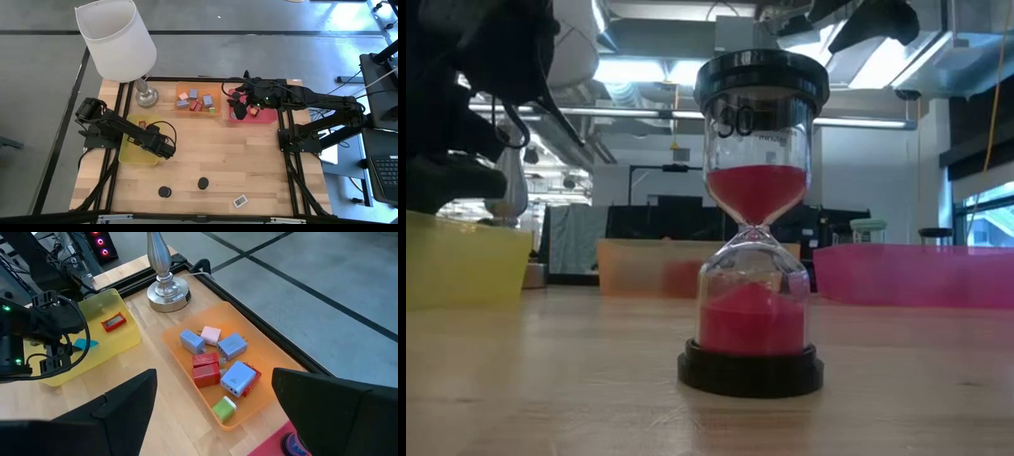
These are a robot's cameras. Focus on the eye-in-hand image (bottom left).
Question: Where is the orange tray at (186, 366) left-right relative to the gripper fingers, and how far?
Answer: From here, 0.039 metres to the left.

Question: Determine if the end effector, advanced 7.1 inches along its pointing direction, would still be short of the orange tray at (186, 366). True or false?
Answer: true

